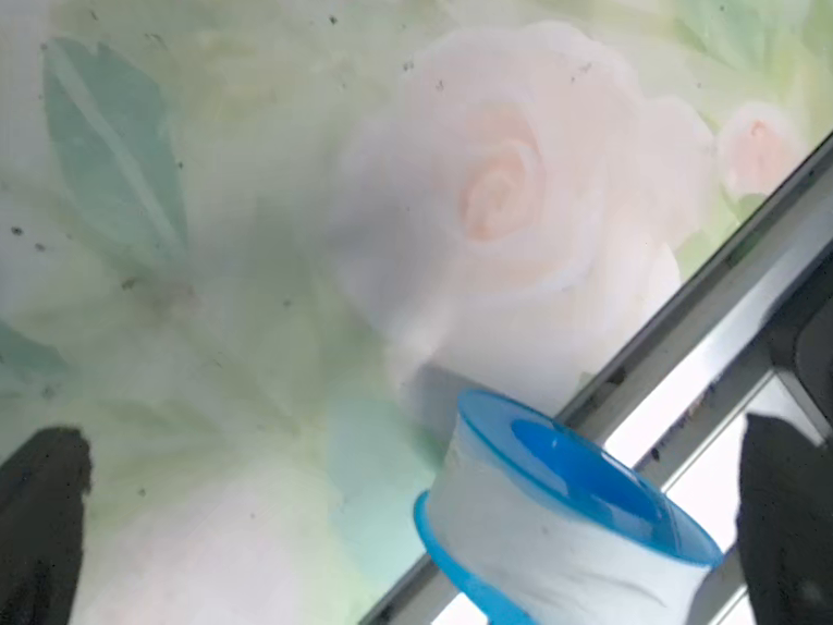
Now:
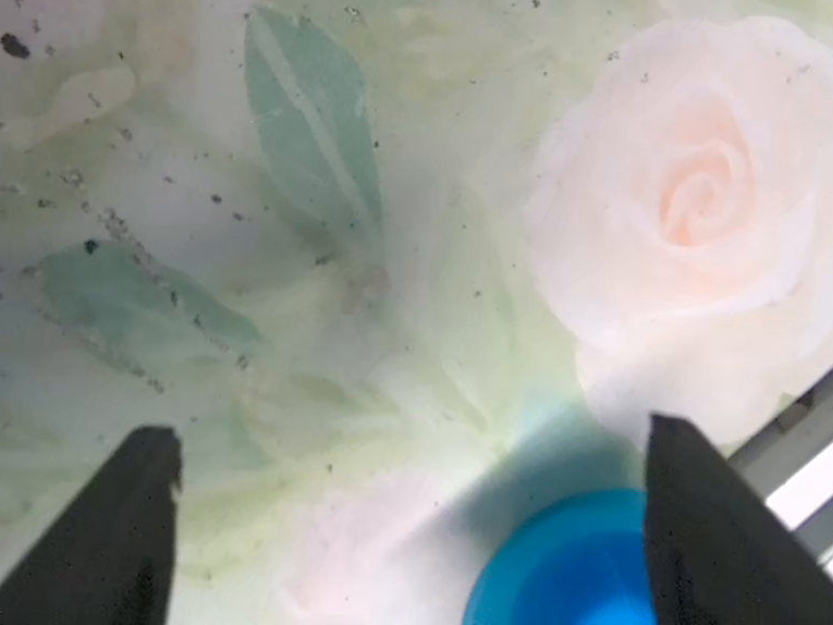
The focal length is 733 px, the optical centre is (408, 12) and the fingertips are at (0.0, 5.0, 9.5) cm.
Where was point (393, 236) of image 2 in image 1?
[200, 254]
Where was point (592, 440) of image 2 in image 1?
[403, 433]
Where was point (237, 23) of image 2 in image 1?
[35, 54]
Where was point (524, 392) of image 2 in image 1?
[334, 395]
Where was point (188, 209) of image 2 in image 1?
out of view
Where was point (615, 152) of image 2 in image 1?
[415, 157]
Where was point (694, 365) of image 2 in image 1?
[499, 353]
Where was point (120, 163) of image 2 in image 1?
out of view
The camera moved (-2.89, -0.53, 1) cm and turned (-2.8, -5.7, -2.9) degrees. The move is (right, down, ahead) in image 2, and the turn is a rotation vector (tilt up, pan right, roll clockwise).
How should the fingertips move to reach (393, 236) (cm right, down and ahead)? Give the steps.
Same point in image 1: (200, 254)
Lens distortion: small
Corrected for the turn = (200, 254) rotated by (2.8, 5.7, 2.9) degrees = (269, 201)
Parallax in x = 269 - 393 = -124 px
Pixels from centre = 269 - 408 = -139 px
Depth = (focal length · move right - pixels from centre · move ahead) / parallax = (733 · (-2.89) - (-139) · 1) / (-124) = (-2118.37 - (-139)) / (-124) = -1979.37 / (-124) = 16.0 cm
Right of the camera ≈ -0.3 cm
Down from the camera ≈ 4.6 cm
From the fingertips = (right, down, depth) - fingertips = (-0.3, 4.6, 16.0) - (0.0, 5.0, 9.5) = (-0.3, -0.4, 6.5) cm
Would the fingertips close on that exact spot? no
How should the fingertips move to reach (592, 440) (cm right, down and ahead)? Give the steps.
Same point in image 1: (403, 433)
Lens distortion: small
Corrected for the turn = (403, 433) rotated by (2.8, 5.7, 2.9) degrees = (455, 389)
Parallax in x = 455 - 592 = -137 px
Pixels from centre = 455 - 408 = 47 px
Depth = (focal length · move right - pixels from centre · move ahead) / parallax = (733 · (-2.89) - 47 · 1) / (-137) = (-2118.37 - 47) / (-137) = -2165.37 / (-137) = 15.8 cm
Right of the camera ≈ 4.0 cm
Down from the camera ≈ 8.6 cm
From the fingertips = (right, down, depth) - fingertips = (4.0, 8.6, 15.8) - (0.0, 5.0, 9.5) = (4.0, 3.6, 6.3) cm
Would the fingertips close on that exact spot? no
